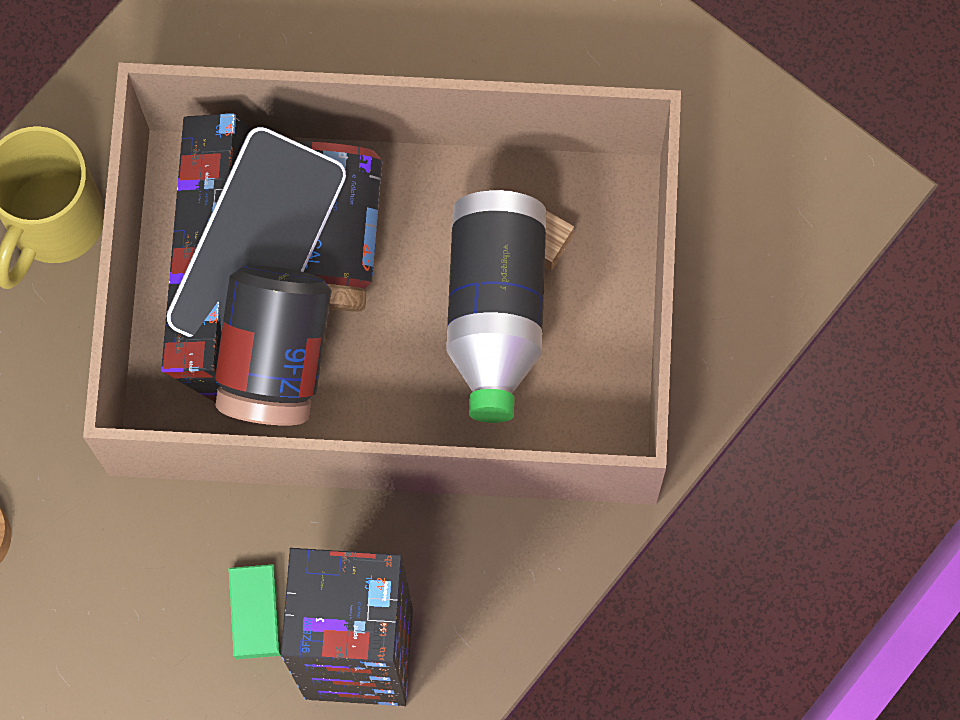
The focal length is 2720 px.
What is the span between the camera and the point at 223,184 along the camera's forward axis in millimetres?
1835

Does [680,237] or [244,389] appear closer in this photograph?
[244,389]

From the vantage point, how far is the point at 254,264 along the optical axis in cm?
181.5

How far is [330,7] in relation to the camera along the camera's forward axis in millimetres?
1975

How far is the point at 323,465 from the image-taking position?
1817 mm

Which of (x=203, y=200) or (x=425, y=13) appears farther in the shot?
(x=425, y=13)

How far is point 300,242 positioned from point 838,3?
3.808 ft

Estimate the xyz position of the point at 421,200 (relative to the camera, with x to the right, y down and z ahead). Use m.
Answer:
(-0.042, -0.113, 1.935)

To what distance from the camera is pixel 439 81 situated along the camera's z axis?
1.83m

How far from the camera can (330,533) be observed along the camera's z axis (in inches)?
73.97

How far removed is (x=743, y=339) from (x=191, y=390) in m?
0.39

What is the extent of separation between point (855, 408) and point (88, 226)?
105.8 cm

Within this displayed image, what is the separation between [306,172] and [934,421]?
3.552 ft

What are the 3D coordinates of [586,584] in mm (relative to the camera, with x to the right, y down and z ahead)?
(73, 154, 1868)

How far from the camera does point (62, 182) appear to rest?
1.94m

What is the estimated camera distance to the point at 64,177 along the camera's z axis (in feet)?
6.37
